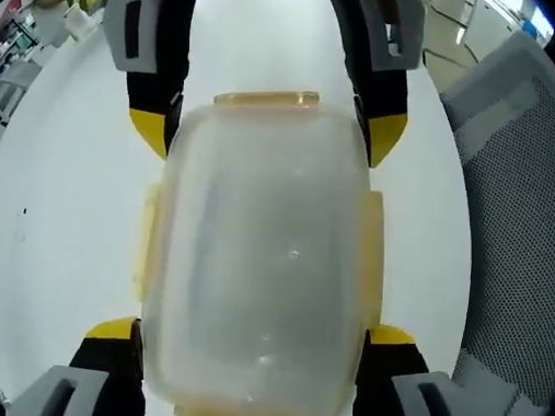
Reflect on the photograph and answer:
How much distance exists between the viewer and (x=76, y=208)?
19.8cm

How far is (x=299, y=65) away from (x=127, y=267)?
0.278 meters

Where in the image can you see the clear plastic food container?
(254, 278)

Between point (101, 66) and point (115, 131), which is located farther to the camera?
point (101, 66)

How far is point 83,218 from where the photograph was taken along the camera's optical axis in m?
0.193

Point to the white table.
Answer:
[48, 219]

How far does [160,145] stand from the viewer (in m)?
0.111

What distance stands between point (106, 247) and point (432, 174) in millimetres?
322

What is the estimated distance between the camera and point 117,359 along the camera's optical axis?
54 millimetres

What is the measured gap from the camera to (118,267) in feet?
0.570

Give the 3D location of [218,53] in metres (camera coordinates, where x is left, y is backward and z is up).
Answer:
(0.072, -0.250, 0.206)

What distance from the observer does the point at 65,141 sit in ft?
0.780

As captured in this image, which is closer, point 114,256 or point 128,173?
point 114,256

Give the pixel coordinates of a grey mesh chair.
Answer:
(518, 219)

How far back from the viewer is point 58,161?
0.744ft

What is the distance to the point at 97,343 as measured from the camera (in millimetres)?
58

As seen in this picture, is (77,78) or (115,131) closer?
(115,131)

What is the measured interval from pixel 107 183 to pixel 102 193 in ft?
0.041

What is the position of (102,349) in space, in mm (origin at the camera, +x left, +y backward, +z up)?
(64, -56, -53)

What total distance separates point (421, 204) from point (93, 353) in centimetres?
23.6
